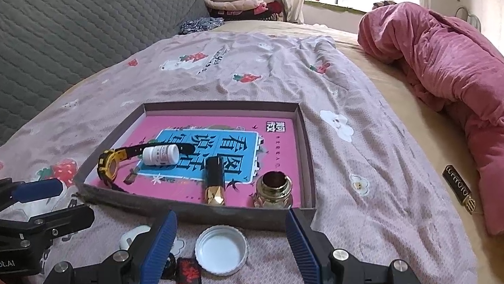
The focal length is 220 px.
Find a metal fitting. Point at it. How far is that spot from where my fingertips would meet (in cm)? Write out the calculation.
Where the fingertips would meet: at (234, 216), depth ≈ 12.9 cm
Metal fitting: at (272, 189), depth ≈ 20.5 cm
Ahead = object depth - fingertip depth = 20.5 - 12.9 = 7.6 cm
Right of the fingertips ≈ 3.8 cm
Down from the fingertips ≈ -0.5 cm
Total distance = √(ahead² + right² + down²) = √(7.6² + 3.8² + (-0.5)²) = 8.5 cm
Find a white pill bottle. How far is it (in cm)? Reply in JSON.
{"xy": [160, 154], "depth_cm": 27.8}
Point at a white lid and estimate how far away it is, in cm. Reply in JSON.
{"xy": [221, 250], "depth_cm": 20.2}
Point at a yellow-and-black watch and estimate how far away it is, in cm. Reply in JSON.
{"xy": [108, 163], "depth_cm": 25.5}
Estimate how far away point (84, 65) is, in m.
0.667
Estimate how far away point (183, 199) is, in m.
0.246
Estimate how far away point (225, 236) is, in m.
0.211
